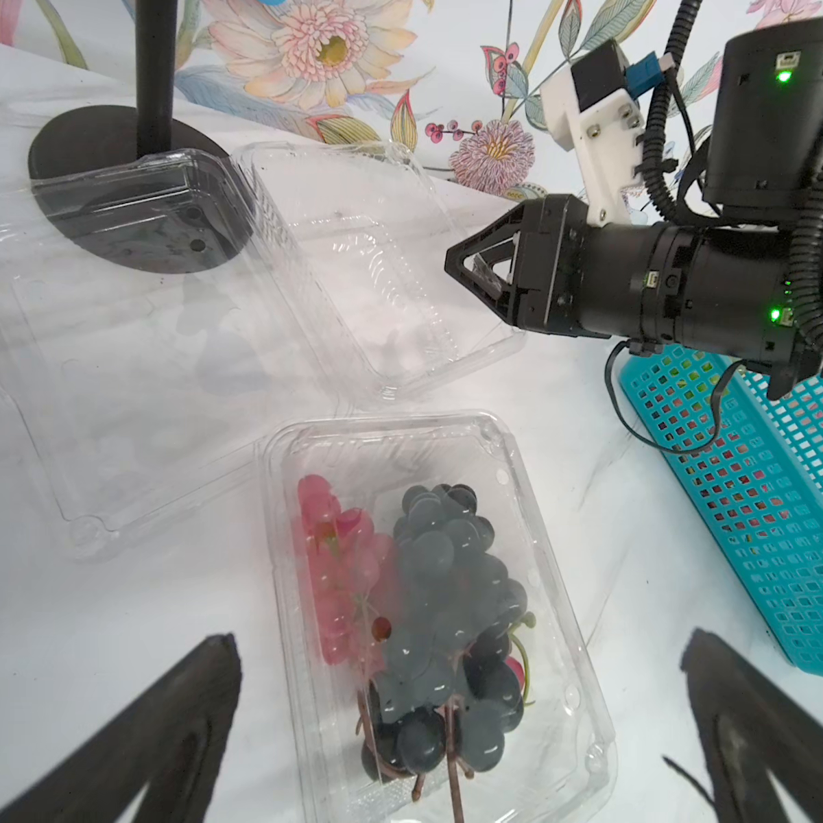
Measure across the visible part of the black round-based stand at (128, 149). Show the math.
Actual size: about 9.4 cm
Opposite edges: (33, 181), (192, 128)
Size in the image = sqrt((192 - 33)^2 + (181 - 128)^2) = 168 px
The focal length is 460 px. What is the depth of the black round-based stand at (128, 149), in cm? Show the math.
Distance from the camera = focal length * actual size / size in the image = 460 * 9.4 / 168 = 25.7 cm
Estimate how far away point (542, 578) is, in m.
0.297
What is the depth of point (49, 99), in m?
0.277
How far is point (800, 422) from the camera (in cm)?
51.3
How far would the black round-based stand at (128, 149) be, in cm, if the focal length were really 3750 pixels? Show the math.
Distance from the camera = focal length * actual size / size in the image = 3750 * 9.4 / 168 = 209.8 cm
